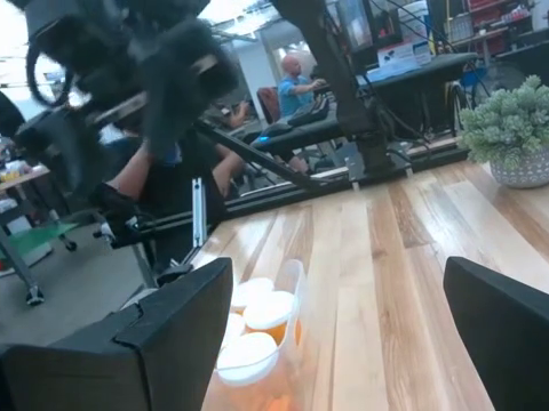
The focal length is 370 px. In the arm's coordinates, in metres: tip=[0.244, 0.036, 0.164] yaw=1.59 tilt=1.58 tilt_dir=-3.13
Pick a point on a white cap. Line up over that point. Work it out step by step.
White cap: pixel (269, 309)
Going straight down, the gripper lands: below the image
Gap right in the image ≈ -0.073 m
Gap up in the image ≈ 0.168 m
Image right, in the arm's axes = (cos(yaw), sin(yaw)) = (cos(1.59), sin(1.59)) = (-0.019, 1.000)
Image up, in the arm's axes = (-sin(yaw), cos(yaw)) = (-1.000, -0.019)
Move = gap right × image right + gap up × image up = -0.073 × (-0.019, 1.000) + 0.168 × (-1.000, -0.019) = (-0.167, -0.076) m
New position = tip + move = (0.244, 0.036) + (-0.167, -0.076) = (0.077, -0.040) m
Distance to move = √((-0.167)² + (-0.076)²) = 0.183 m
Already lined up (within 0.02 m)? 0.183 ≥ 0.02, so no
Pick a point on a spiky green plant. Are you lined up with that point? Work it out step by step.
Spiky green plant: pixel (525, 120)
Going straight down, the gripper lands: below the image
Gap right in the image ≈ 0.252 m
Gap up in the image ≈ 0.364 m
Image right, in the arm's axes = (cos(yaw), sin(yaw)) = (cos(1.59), sin(1.59)) = (-0.019, 1.000)
Image up, in the arm's axes = (-sin(yaw), cos(yaw)) = (-1.000, -0.019)
Move = gap right × image right + gap up × image up = 0.252 × (-0.019, 1.000) + 0.364 × (-1.000, -0.019) = (-0.369, 0.245) m
New position = tip + move = (0.244, 0.036) + (-0.369, 0.245) = (-0.125, 0.281) m
Distance to move = √((-0.369)² + 0.245²) = 0.443 m
Lined up (within 0.02 m)? 0.443 ≥ 0.02, so no
